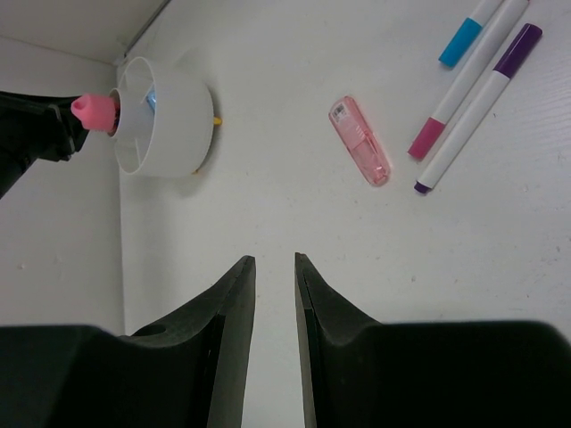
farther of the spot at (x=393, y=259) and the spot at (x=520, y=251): the spot at (x=393, y=259)
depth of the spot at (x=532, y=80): 0.218 m
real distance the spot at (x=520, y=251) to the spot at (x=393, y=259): 0.091 m
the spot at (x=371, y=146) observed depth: 0.295 m
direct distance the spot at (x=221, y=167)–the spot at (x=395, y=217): 0.264 m
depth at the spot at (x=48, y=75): 0.741 m
